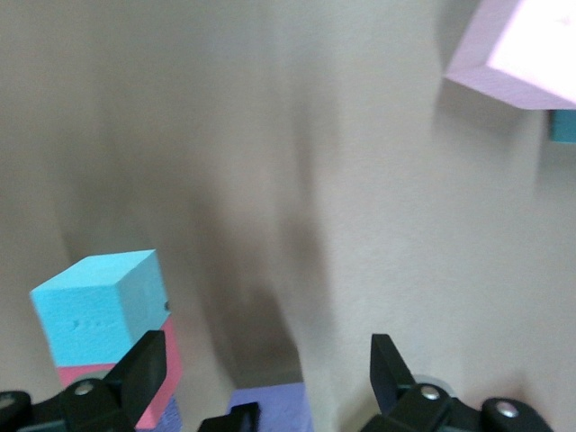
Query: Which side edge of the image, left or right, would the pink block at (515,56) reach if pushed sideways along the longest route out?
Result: left
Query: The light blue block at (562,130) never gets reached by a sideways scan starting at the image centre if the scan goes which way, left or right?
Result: left
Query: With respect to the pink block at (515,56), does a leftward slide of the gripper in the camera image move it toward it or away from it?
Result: away from it
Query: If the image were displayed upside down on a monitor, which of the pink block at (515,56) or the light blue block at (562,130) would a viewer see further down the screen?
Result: the pink block
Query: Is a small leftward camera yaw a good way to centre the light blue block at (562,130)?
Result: no
